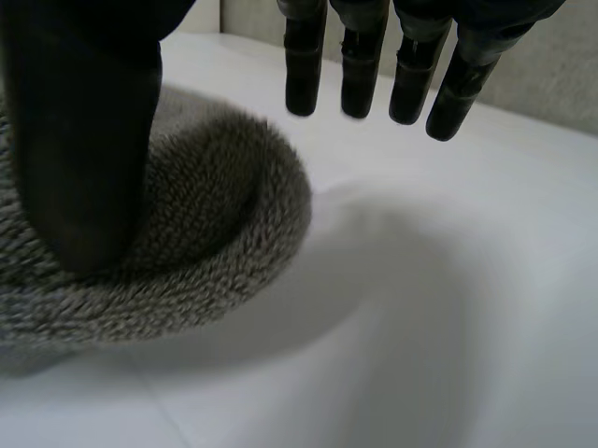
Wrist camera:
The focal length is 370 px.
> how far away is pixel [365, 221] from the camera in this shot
10.4 inches.
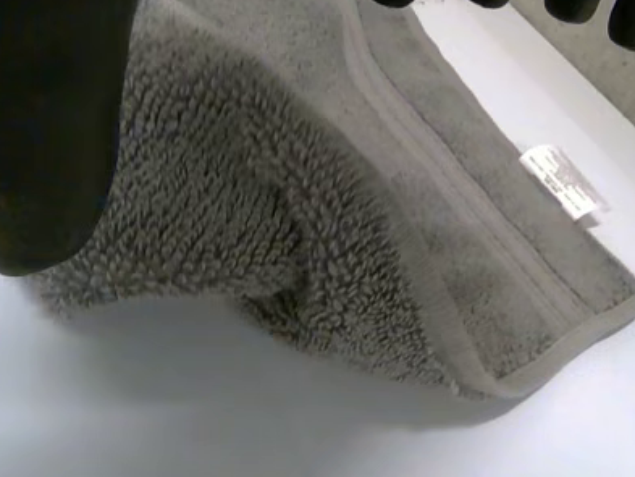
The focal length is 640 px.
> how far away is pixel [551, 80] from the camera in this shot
22.4 inches.
